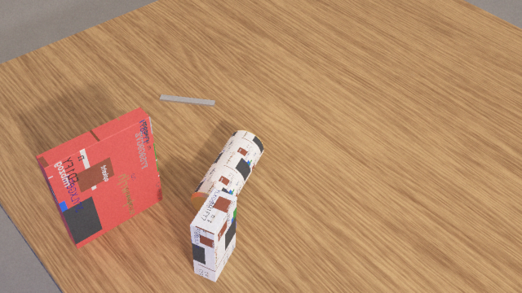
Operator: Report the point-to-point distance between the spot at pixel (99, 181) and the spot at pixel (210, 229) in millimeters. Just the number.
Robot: 152
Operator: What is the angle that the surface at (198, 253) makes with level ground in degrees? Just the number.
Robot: 90
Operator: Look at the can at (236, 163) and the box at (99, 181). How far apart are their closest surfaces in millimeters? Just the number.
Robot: 45
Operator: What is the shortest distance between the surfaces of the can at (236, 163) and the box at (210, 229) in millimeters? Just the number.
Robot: 22
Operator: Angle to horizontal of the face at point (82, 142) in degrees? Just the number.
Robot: 0
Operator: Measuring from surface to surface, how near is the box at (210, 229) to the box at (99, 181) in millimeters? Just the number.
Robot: 98
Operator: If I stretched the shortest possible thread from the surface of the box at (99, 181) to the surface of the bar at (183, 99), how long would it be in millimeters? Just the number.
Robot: 183
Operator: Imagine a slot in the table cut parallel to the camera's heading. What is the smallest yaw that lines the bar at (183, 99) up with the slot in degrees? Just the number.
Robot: 87
